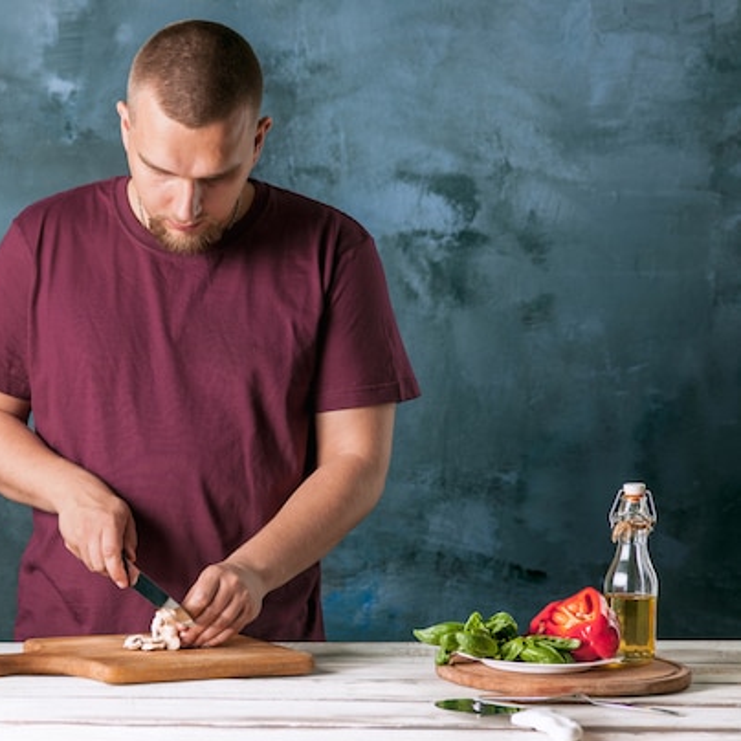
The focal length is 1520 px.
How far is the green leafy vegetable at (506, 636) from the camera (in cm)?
201.2
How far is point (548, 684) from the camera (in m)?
1.960
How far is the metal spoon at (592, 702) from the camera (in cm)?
190.4
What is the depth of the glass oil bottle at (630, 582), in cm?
210.7
